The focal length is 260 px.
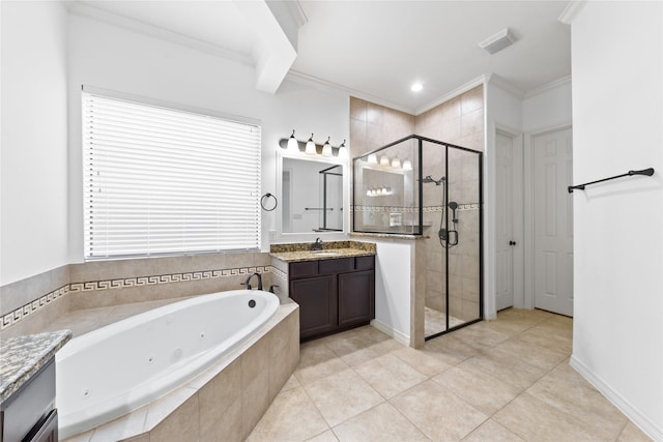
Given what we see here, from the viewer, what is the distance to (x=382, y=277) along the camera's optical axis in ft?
8.73

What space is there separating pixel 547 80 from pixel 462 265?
237cm

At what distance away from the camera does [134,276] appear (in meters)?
2.11

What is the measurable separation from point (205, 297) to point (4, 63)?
1.79 m

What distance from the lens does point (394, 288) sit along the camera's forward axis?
2.52m

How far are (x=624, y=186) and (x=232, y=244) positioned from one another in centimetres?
295

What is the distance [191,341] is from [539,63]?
421cm

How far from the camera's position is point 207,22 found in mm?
2123

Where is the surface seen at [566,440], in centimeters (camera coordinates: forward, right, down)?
(135, 123, 115)

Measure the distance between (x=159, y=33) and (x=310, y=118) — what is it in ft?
4.95

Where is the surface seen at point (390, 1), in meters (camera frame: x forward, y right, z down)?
(1.93, 0.44, -1.65)

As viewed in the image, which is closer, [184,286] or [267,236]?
[184,286]

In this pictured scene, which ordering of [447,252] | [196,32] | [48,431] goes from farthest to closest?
[447,252], [196,32], [48,431]

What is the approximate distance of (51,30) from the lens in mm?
1705

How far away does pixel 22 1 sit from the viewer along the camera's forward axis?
1.45 meters

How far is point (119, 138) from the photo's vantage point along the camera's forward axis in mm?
2084

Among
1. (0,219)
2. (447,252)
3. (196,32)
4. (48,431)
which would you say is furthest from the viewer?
(447,252)

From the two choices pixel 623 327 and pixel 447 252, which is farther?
pixel 447 252

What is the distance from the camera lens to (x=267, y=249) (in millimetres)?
2682

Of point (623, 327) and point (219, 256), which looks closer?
point (623, 327)

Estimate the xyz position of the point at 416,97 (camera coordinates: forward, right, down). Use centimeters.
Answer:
(344, 115, -165)

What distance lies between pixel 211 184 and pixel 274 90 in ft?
3.82

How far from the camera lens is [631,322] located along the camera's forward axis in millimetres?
1496
